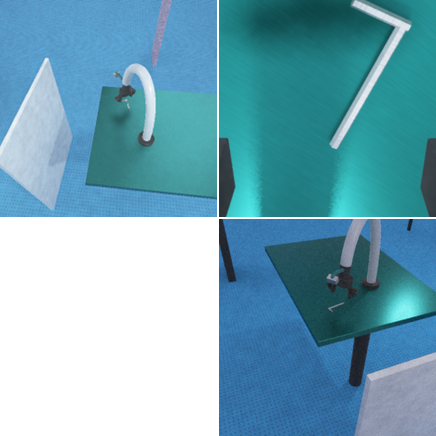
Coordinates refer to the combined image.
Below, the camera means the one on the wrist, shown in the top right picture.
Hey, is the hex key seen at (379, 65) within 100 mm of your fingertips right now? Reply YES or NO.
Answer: YES
